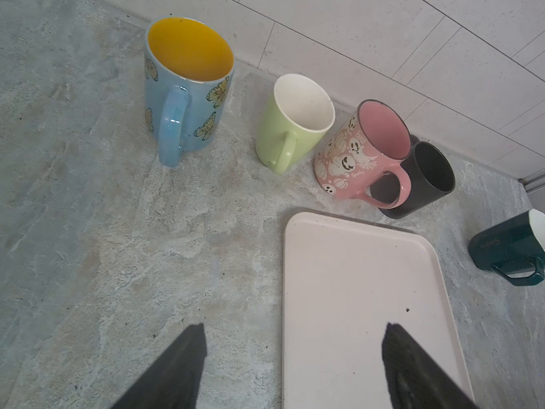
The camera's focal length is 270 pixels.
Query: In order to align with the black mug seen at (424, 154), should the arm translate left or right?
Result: Right.
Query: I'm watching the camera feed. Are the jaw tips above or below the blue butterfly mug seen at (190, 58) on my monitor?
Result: Below.
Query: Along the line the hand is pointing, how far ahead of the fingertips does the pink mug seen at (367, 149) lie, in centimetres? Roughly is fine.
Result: 25 cm.
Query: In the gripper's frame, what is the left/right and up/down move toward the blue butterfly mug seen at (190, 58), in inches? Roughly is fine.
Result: Left: 5 in, then up: 3 in.
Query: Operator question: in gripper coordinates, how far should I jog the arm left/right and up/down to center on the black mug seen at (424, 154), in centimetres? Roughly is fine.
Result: Right: 21 cm, then down: 6 cm.
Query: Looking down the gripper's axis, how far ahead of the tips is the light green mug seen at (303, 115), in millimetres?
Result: 304 mm.
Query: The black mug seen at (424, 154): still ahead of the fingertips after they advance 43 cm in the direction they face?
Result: No.
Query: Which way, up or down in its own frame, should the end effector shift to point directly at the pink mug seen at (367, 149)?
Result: Down.
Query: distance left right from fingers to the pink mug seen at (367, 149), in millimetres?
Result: Right: 93 mm.
